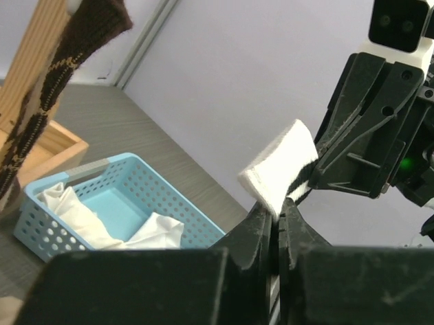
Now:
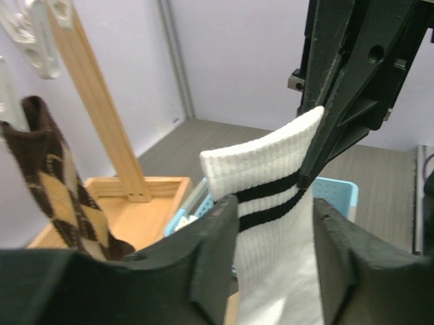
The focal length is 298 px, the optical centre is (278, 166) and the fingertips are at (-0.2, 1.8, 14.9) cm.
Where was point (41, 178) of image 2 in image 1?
[63, 63]
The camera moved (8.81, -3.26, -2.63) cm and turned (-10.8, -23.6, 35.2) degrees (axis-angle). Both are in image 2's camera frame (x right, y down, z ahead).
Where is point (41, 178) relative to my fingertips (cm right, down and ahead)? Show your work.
In image 1: (63, 63)
Lens distortion: small
Without the rotation = (63, 63) rotated by (10.8, 23.6, -35.2) degrees = (173, 118)
Disparity in x = 173 - 41 = 132 px
Pixels from centre = 173 - 278 = -105 px
Depth = (focal length · move right - pixels from centre · move ahead) / disparity = (298 · 8.81 - (-105) · (-2.63)) / 132 = (2625.38 - 276.15) / 132 = 2349.23 / 132 = 17.8 cm
Right of the camera ≈ -14.4 cm
Down from the camera ≈ 0.7 cm
From the fingertips = (right, down, depth) - fingertips = (-14.4, 0.7, 17.8) - (-0.2, 1.8, 14.9) = (-14.2, -1.1, 2.9) cm
Would the fingertips close on that exact spot? no
